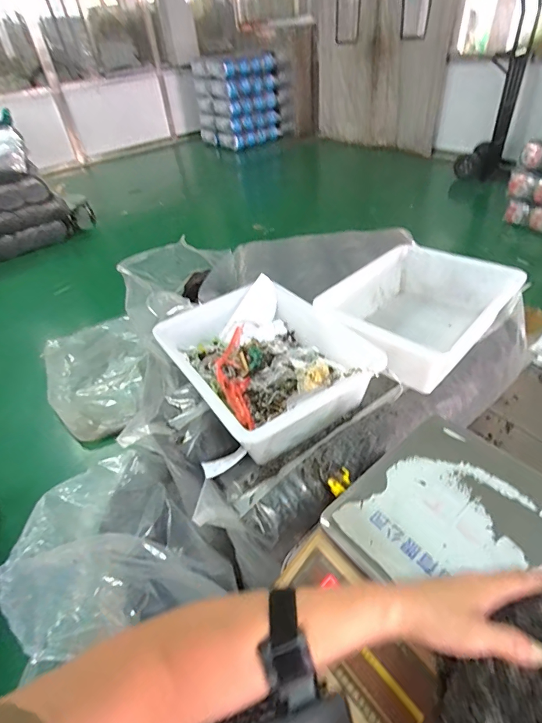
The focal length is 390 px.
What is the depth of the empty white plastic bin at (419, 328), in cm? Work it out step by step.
Edge pixels: (513, 267), (404, 386)
True size ≈ 33.1 cm
Size in pixels = √((513 − 404)² + (386 − 267)²) = 161 px
Distance from the camera = focal length × true size / size in pixels = 390 × 33.1 / 161 = 80.2 cm
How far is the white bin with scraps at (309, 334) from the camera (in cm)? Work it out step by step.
Edge pixels: (225, 294), (330, 426)
True size ≈ 31.2 cm
Size in pixels = √((330 − 225)² + (426 − 294)²) = 169 px
Distance from the camera = focal length × true size / size in pixels = 390 × 31.2 / 169 = 72.0 cm
